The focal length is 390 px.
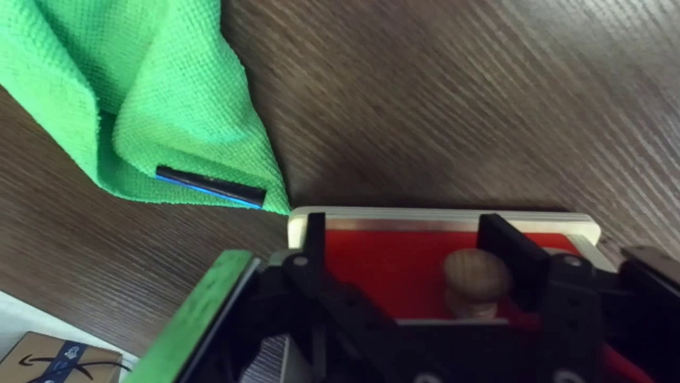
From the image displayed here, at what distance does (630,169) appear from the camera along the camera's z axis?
0.603 feet

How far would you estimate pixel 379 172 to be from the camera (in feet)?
0.617

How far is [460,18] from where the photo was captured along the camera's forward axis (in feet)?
0.507

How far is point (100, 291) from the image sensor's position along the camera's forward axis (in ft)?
0.753

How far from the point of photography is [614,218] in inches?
7.74

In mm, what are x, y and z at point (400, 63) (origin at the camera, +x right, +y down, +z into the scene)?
(24, -54, 163)

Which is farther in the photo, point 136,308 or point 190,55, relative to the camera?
point 136,308

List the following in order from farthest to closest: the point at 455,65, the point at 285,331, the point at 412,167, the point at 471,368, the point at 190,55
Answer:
the point at 412,167
the point at 455,65
the point at 190,55
the point at 285,331
the point at 471,368

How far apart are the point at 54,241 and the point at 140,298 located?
0.181 feet

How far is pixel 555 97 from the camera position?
0.168 meters

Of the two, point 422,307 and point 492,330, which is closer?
point 492,330

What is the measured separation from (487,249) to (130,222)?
17.7 centimetres

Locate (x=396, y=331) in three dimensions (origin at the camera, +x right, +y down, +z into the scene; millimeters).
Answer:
(11, 29, 82)

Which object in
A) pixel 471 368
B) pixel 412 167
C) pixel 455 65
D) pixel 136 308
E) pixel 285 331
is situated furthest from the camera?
pixel 136 308

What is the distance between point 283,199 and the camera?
0.619ft

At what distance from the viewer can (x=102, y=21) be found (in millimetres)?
151

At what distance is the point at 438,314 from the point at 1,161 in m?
0.215

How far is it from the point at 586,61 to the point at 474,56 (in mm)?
46

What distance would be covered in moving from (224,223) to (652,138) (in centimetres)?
20.7

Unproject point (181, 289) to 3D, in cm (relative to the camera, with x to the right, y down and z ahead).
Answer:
(-9.3, 5.6, 22.6)

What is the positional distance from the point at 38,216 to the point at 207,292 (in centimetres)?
16.0

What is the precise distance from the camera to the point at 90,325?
9.60 inches

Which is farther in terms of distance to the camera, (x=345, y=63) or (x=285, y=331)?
(x=345, y=63)
